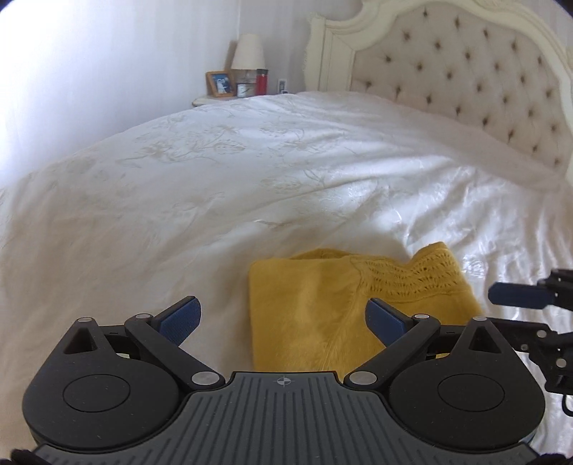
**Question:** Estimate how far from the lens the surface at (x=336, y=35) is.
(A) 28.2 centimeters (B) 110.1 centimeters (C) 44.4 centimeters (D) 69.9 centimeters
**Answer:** B

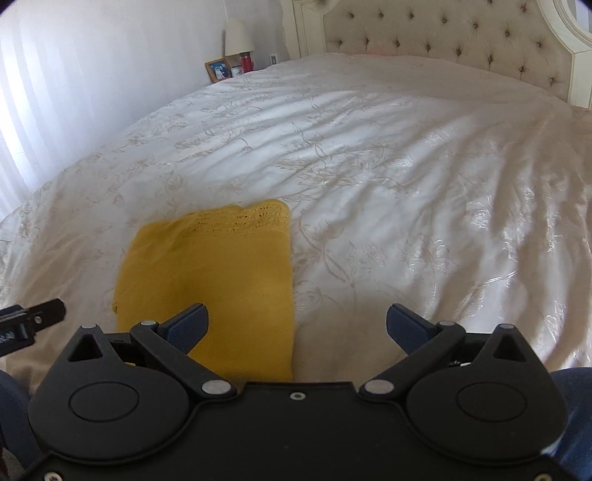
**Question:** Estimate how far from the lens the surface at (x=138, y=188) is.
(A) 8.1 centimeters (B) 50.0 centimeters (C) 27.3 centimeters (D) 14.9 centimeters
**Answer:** B

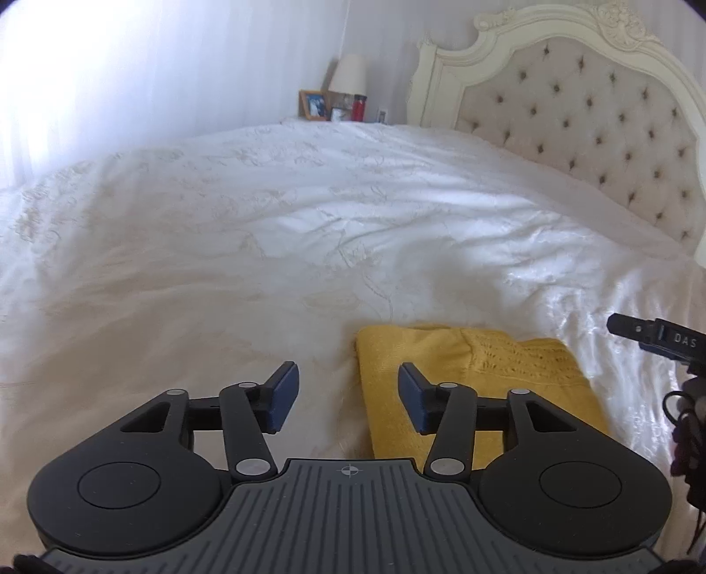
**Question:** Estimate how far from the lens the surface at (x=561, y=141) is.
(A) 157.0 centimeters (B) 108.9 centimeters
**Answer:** B

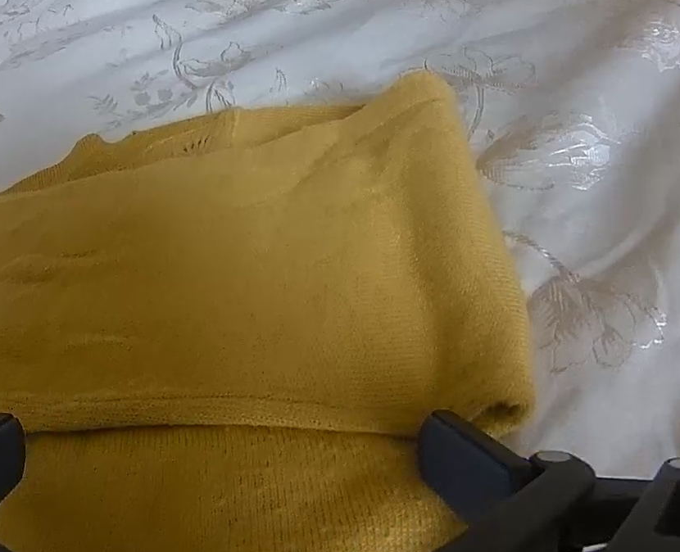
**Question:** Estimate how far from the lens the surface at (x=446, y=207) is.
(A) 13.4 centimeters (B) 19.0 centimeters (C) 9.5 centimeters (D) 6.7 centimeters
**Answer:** B

